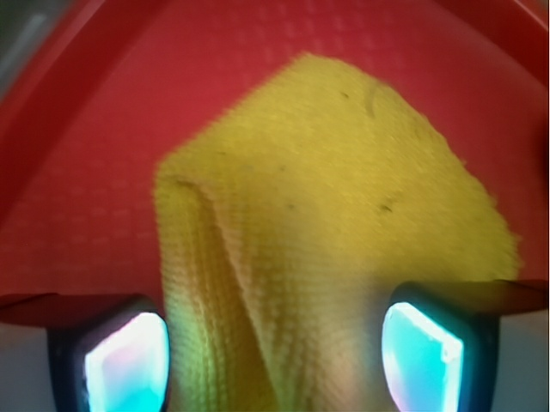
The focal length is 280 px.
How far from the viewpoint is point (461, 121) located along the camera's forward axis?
9.6 centimetres

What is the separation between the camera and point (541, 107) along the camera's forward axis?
0.092m

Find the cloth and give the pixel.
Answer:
(344, 232)

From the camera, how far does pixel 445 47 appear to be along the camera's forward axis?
0.098m

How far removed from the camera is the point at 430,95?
9.8 cm

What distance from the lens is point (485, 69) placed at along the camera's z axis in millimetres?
95

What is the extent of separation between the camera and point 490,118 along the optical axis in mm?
94

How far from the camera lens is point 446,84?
0.097m
